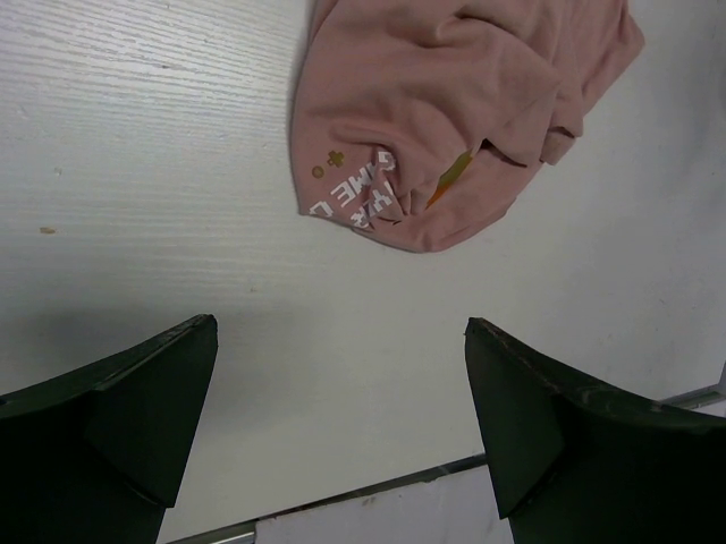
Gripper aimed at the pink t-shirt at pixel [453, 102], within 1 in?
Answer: no
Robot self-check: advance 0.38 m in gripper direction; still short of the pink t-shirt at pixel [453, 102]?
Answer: no
